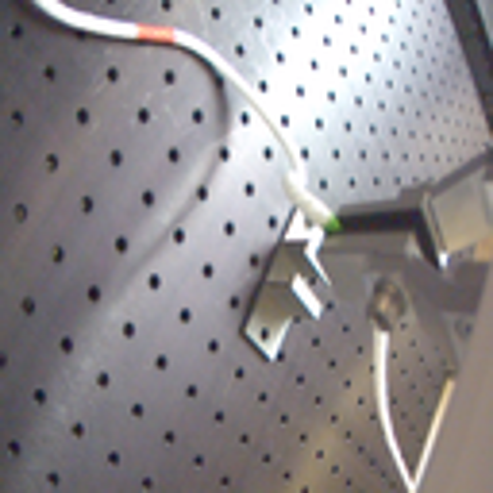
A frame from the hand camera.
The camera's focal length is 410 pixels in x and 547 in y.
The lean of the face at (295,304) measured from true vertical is 4°.
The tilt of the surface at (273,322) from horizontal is 2°.
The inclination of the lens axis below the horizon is 54°.
